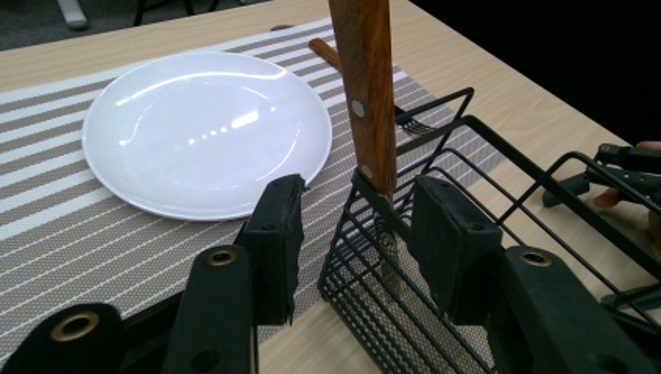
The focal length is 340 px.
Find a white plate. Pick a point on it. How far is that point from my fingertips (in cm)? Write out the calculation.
Where the fingertips would meet: at (359, 209), depth ≈ 11.4 cm
White plate: at (203, 123), depth ≈ 30.3 cm
Forward = object depth − fingertip depth = 30.3 − 11.4 = 18.9 cm
Right of the fingertips ≈ -12.4 cm
Down from the fingertips ≈ -6.4 cm
Straight-line distance = √(forward² + right² + down²) = √(18.9² + (-12.4)² + (-6.4)²) = 23.5 cm
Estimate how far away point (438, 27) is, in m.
0.509
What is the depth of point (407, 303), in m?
0.237
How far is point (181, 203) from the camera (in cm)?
24.5
